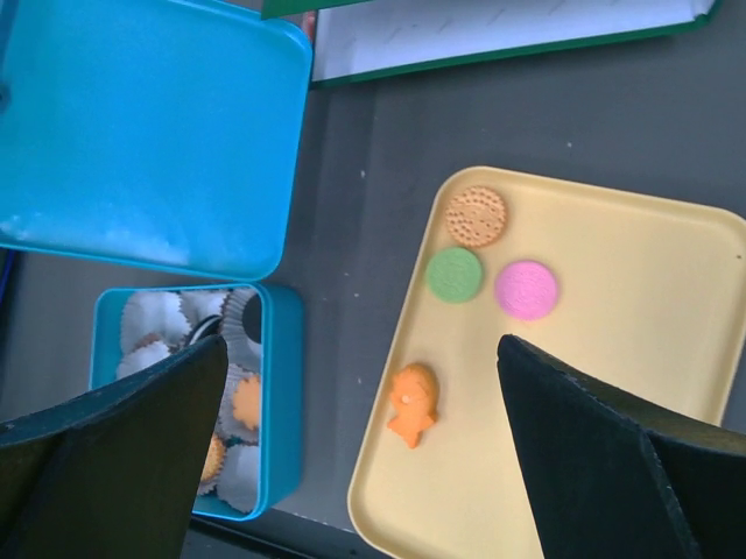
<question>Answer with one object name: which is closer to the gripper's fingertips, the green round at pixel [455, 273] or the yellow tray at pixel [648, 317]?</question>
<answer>the green round</answer>
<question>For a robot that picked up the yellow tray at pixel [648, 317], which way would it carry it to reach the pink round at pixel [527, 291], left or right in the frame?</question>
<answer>left</answer>
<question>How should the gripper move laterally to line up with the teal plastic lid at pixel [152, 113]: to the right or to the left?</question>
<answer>left</answer>
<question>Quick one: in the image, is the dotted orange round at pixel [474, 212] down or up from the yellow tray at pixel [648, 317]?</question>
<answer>up</answer>
